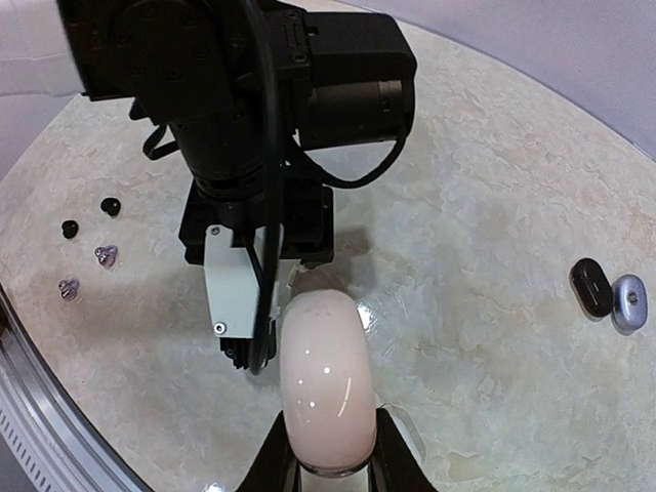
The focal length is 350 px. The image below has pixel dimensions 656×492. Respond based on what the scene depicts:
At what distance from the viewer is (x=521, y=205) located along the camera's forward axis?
1.148 ft

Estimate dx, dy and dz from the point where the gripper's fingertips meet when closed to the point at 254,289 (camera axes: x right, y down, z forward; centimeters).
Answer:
(-4.6, -2.5, 11.5)

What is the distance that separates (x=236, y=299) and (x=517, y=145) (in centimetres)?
37.5

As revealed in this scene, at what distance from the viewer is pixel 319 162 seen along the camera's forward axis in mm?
380

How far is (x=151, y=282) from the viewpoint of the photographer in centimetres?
33.4

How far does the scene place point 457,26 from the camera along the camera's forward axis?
1.515ft

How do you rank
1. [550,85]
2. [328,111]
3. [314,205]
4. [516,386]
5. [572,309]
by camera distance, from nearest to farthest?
[328,111] → [314,205] → [516,386] → [572,309] → [550,85]

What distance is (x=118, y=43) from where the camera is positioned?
9.0 centimetres

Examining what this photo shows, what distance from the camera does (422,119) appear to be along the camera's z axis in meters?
0.400

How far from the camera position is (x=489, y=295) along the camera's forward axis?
1.028ft

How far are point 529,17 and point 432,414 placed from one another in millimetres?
524

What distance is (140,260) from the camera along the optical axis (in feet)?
1.127

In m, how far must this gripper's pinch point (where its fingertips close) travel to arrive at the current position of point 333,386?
0.036

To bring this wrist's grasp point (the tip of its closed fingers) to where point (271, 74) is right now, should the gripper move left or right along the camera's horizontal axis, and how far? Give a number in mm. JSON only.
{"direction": "left", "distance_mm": 23}

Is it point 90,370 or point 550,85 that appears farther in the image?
point 550,85

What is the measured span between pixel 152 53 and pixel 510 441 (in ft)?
1.223

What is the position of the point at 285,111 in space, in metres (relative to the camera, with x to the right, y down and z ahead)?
(-0.021, -0.063, 0.158)

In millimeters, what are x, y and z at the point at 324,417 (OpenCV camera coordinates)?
(-1, 35, 64)

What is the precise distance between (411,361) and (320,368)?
252mm

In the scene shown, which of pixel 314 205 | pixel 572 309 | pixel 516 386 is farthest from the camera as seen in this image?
pixel 572 309

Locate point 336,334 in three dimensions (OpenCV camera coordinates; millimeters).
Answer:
(2, 19, 73)

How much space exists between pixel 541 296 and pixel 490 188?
0.132m

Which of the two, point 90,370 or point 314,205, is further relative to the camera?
point 90,370

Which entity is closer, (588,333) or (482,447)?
(482,447)

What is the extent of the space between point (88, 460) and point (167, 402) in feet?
0.421

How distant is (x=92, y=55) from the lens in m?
0.091

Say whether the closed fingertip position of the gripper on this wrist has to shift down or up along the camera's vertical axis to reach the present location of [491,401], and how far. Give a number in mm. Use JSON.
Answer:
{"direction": "down", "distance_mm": 91}
